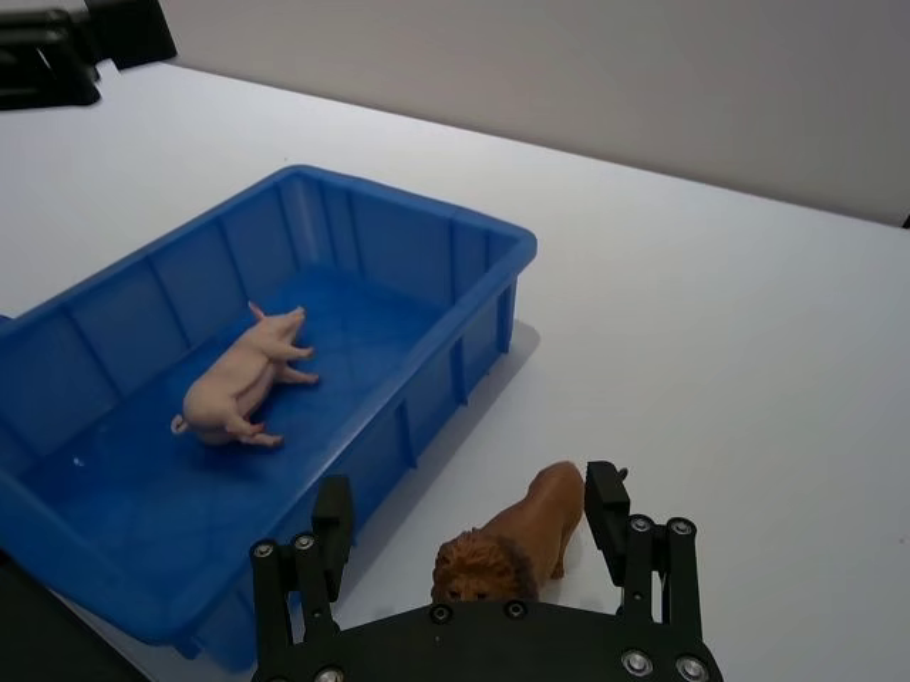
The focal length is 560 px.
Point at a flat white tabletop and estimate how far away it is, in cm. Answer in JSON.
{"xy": [740, 355], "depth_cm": 33.0}
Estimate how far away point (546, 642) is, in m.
0.105
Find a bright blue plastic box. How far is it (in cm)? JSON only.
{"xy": [427, 407], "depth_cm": 26.7}
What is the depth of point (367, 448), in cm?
22.8
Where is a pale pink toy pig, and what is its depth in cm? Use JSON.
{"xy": [235, 391], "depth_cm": 27.9}
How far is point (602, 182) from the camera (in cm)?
48.9
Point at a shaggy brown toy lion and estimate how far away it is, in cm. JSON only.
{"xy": [529, 530], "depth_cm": 19.7}
